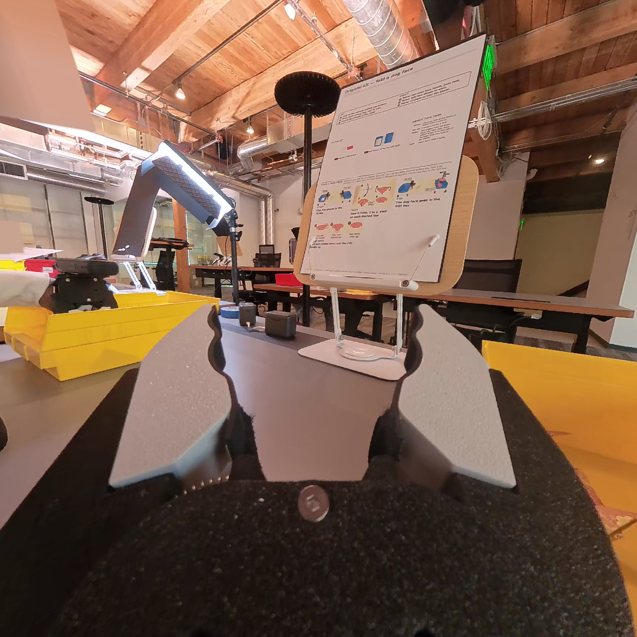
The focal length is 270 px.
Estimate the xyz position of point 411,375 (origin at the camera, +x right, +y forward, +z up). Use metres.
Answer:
(0.029, 0.084, -0.018)

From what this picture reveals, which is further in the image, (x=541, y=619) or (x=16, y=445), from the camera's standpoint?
(x=16, y=445)

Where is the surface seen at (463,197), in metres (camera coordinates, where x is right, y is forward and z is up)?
(0.230, 0.424, 0.192)

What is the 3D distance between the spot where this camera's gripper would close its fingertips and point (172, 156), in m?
0.992

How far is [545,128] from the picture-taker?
4.576 m

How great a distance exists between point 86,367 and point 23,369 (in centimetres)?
11.4

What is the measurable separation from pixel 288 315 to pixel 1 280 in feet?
1.590

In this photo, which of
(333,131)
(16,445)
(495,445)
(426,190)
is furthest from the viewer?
(333,131)

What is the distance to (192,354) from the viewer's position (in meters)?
0.090

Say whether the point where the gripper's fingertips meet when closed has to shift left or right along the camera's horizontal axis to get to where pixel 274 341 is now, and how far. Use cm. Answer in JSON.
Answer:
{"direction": "left", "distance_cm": 10.4}

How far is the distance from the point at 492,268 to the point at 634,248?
2.493 m

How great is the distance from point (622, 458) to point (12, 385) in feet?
2.456

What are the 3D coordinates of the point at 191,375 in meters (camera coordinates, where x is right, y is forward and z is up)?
(-0.039, 0.082, -0.017)

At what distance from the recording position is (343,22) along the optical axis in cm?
285.1

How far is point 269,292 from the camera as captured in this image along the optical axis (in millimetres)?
2592

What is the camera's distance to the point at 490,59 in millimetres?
2684

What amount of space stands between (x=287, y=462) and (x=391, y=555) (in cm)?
23.3

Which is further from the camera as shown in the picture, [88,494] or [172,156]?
[172,156]

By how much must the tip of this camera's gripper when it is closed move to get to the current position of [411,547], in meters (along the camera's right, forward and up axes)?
(0.017, -0.100, -0.047)

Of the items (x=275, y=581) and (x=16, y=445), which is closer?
(x=275, y=581)

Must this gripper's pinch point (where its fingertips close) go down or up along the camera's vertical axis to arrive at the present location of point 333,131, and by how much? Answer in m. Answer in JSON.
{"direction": "up", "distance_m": 0.408}

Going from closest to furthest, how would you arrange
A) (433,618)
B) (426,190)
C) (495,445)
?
(433,618) → (495,445) → (426,190)

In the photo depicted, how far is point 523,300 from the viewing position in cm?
139.4

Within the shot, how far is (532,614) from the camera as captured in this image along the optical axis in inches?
1.52

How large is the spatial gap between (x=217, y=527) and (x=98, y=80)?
5108 millimetres

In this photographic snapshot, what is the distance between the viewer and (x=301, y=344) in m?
0.636

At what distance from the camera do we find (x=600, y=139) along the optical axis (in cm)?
457.3
